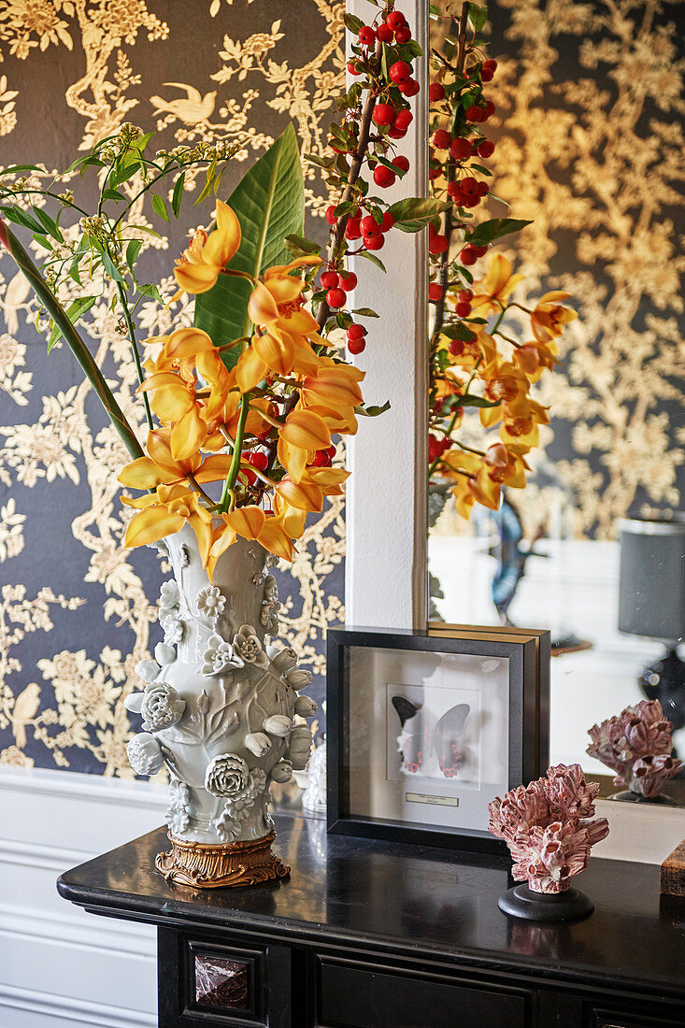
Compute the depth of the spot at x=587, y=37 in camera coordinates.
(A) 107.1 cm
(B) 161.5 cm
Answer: B
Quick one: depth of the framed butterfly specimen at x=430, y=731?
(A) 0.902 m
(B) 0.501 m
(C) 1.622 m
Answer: C
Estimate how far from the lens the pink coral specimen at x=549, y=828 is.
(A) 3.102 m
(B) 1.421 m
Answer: B
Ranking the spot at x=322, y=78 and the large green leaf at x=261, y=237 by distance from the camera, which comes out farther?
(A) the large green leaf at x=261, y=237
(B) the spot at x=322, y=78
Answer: B
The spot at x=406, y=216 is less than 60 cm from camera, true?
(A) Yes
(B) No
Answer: B
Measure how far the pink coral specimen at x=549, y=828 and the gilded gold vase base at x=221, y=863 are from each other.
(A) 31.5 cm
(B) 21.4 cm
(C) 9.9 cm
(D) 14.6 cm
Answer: A
